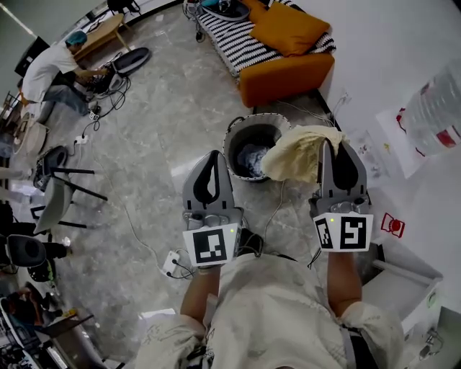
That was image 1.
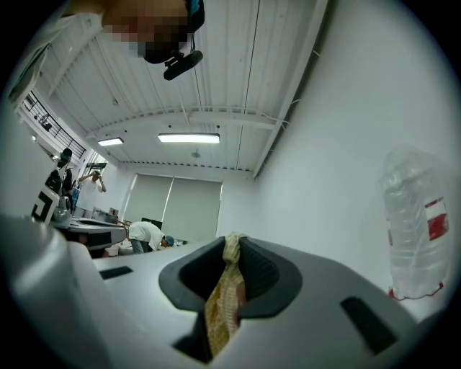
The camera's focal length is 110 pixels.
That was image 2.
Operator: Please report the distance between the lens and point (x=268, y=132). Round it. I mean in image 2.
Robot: ~204 cm
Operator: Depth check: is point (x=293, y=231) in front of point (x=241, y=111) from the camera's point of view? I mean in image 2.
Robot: yes
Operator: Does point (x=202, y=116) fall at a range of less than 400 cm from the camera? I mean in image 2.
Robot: yes
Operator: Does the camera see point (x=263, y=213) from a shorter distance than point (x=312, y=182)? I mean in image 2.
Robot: no
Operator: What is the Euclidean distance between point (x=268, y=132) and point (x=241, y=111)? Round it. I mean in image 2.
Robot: ~72 cm
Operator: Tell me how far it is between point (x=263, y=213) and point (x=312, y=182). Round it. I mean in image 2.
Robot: ~174 cm
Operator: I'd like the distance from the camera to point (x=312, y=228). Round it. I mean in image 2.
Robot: ~85 cm
